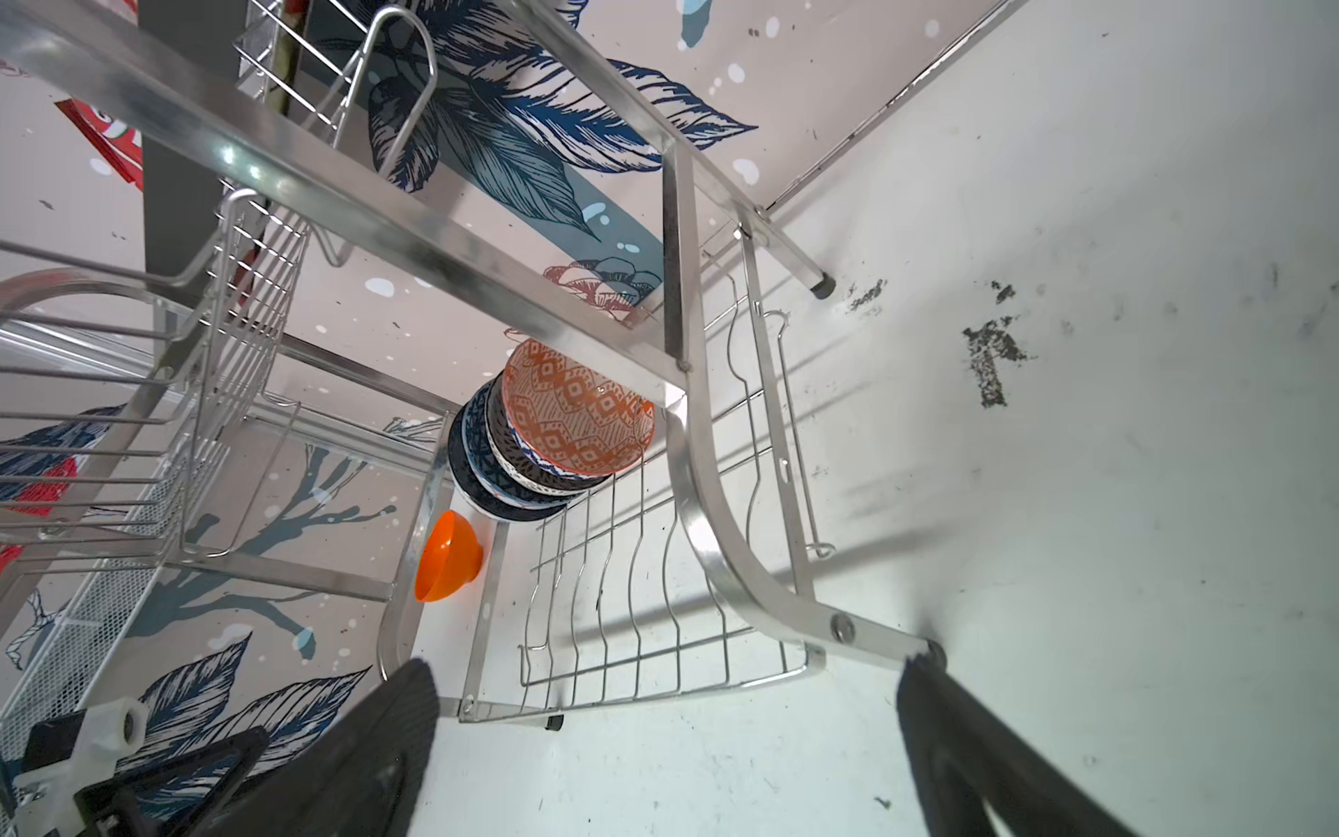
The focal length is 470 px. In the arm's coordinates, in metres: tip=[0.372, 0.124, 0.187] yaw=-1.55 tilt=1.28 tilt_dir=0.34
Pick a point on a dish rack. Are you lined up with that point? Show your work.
Dish rack: pixel (690, 515)
Going straight down, the gripper lands at: (974, 742)
Error right in the image ≈ -0.015 m
Error up in the image ≈ 0.049 m
Image right, in the arm's axes = (cos(yaw), sin(yaw)) = (cos(-1.55), sin(-1.55)) = (0.021, -1.000)
Image up, in the arm's axes = (-sin(yaw), cos(yaw)) = (1.000, 0.021)
Move = error right × image right + error up × image up = -0.015 × (0.021, -1.000) + 0.049 × (1.000, 0.021) = (0.049, 0.016) m
Goal = tip + move = (0.372, 0.124) + (0.049, 0.016) = (0.421, 0.140) m
Distance to move = √(0.049² + 0.016²) = 0.052 m
Lined up (within 0.02 m)? 0.052 ≥ 0.02, so no
